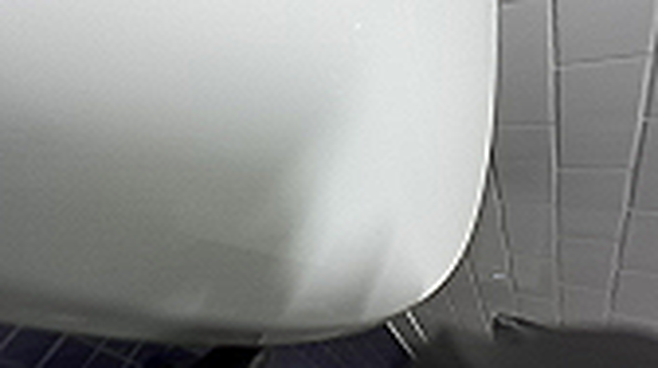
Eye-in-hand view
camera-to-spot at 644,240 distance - 49.6 centimeters
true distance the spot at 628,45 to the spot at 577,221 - 27.8 centimeters
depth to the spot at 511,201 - 55.5 centimeters
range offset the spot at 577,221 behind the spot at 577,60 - 16.0 centimeters
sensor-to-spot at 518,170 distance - 50.1 centimeters
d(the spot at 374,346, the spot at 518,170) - 87.7 centimeters
